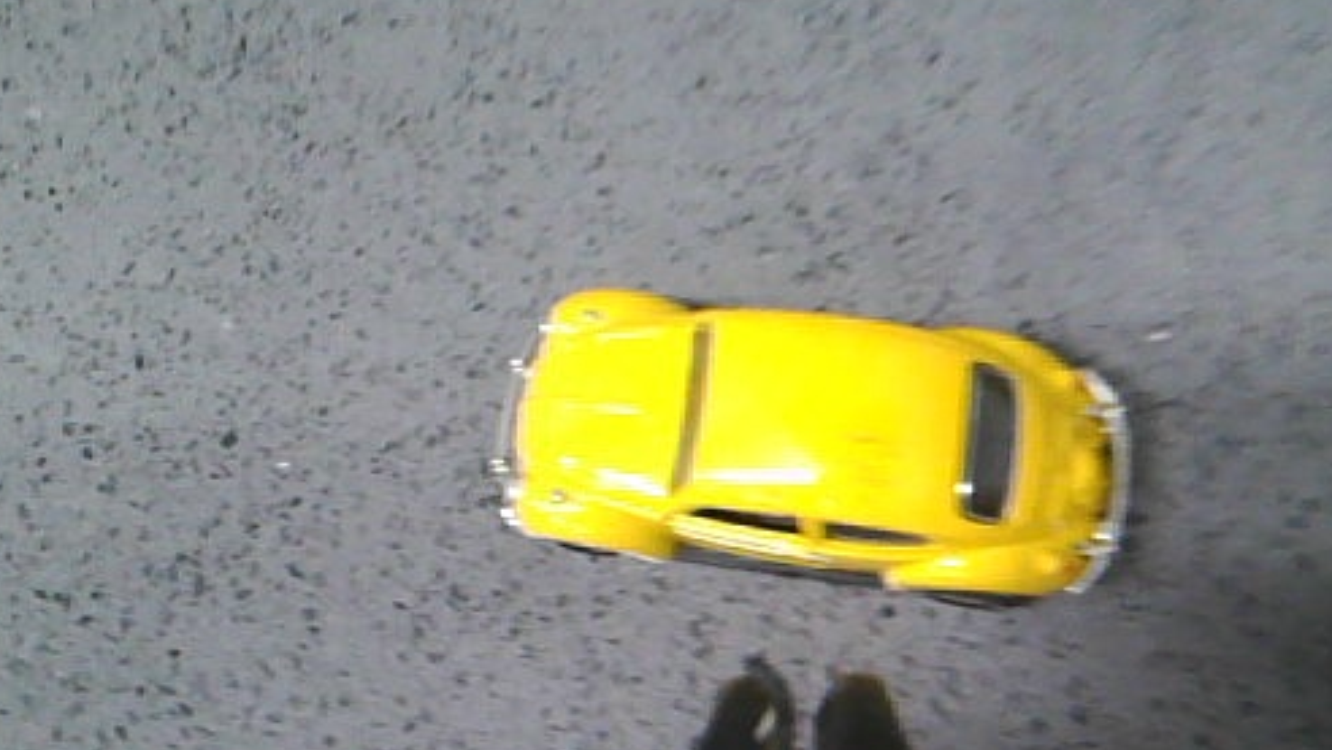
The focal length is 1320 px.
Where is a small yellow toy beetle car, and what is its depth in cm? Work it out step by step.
Location: (948, 461)
Edges: (796, 571), (831, 316)
Size in pixels = √((831 − 796)² + (571 − 316)²) = 257 px
Physical size ≈ 4.5 cm
Depth = focal length × physical size / size in pixels = 1320 × 4.5 / 257 = 23.1 cm
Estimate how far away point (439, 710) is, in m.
0.247
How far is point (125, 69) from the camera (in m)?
0.292
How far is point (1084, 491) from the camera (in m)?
0.226
